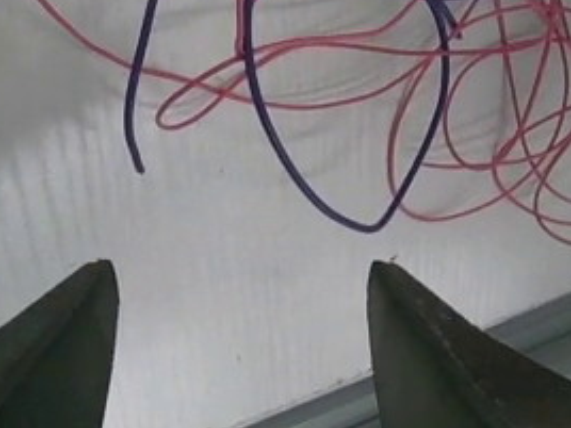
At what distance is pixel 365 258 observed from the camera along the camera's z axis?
0.244 meters

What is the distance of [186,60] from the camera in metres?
0.191

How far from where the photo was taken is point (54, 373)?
0.328 feet

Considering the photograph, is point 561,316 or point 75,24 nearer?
point 75,24

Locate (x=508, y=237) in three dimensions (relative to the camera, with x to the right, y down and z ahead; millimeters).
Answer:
(70, 8, 273)

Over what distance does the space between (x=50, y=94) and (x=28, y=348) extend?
0.089 meters

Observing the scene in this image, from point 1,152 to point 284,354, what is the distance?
0.340ft

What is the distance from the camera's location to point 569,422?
0.080m

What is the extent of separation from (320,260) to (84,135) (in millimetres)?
80

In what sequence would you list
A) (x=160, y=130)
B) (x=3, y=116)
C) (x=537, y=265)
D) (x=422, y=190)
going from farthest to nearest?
(x=537, y=265) > (x=422, y=190) > (x=160, y=130) > (x=3, y=116)

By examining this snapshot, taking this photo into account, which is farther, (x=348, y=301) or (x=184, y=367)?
(x=348, y=301)

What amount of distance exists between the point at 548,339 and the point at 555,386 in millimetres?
228

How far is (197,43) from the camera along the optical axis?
191 millimetres

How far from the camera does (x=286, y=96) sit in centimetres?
20.9

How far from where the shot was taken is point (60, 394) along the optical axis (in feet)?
0.336

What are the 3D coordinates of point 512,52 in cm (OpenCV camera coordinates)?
(6.4, -4.6, 24.3)

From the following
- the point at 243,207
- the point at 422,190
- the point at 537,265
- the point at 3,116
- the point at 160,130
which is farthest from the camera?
the point at 537,265

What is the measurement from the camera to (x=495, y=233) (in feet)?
0.881

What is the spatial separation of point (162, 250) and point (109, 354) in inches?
2.68

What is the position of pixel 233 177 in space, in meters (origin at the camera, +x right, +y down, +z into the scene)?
(-0.014, -0.009, 0.209)

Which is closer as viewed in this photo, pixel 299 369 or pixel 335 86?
pixel 335 86

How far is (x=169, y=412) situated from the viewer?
8.93 inches

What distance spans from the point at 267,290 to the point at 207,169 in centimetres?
4.2
